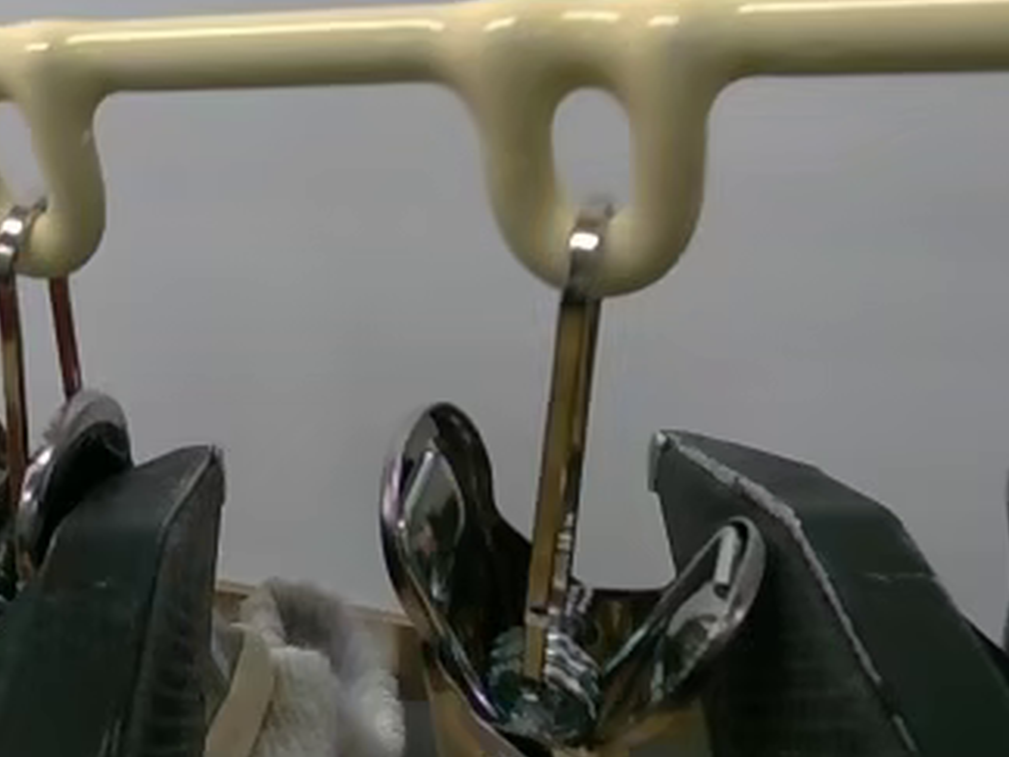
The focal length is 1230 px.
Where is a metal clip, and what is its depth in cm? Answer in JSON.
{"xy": [555, 677], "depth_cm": 9.7}
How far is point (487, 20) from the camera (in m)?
0.099
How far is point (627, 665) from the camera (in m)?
0.093
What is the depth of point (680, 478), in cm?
9.6
